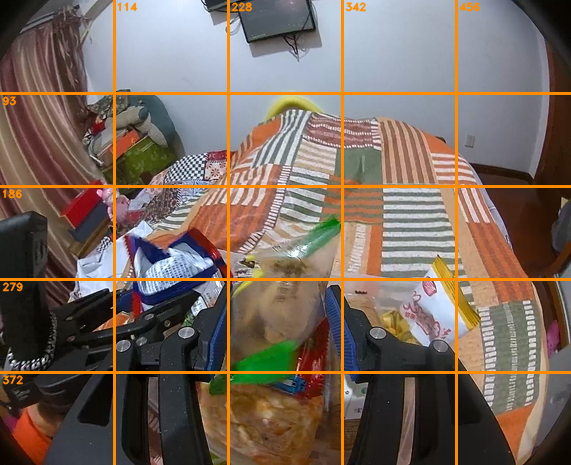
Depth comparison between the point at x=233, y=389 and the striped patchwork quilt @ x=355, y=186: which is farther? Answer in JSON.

{"result": "striped patchwork quilt @ x=355, y=186"}

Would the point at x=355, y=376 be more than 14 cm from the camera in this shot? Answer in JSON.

{"result": false}

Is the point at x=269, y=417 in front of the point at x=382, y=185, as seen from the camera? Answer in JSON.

{"result": true}

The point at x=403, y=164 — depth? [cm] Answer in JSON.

{"result_cm": 41.1}

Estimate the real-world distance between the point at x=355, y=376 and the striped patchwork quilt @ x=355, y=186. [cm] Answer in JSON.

{"result_cm": 41.4}

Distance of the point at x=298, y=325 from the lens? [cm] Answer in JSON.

{"result_cm": 9.7}

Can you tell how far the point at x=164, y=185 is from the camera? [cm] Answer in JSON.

{"result_cm": 91.3}

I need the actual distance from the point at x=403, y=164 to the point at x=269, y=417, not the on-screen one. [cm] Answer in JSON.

{"result_cm": 49.7}

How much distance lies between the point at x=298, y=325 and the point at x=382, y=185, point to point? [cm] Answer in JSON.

{"result_cm": 39.8}

